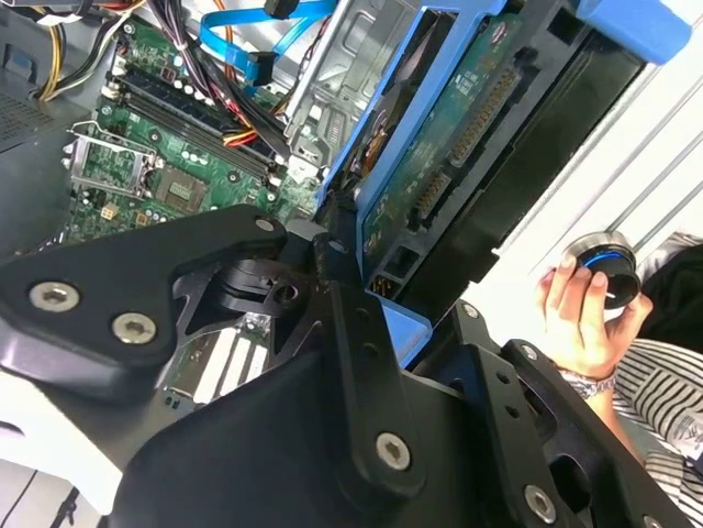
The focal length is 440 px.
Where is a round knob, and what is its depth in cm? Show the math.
Pixel: (622, 282)
Edge pixels: (586, 234), (632, 298)
Span in pixels = √((632 - 586)² + (298 - 234)²) = 79 px
Actual span ≈ 7.5 cm
Depth = focal length · actual span / span in pixels = 440 · 7.5 / 79 = 41.8 cm
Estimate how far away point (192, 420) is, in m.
0.062
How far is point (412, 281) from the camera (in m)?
0.124
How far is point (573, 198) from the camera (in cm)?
42.3
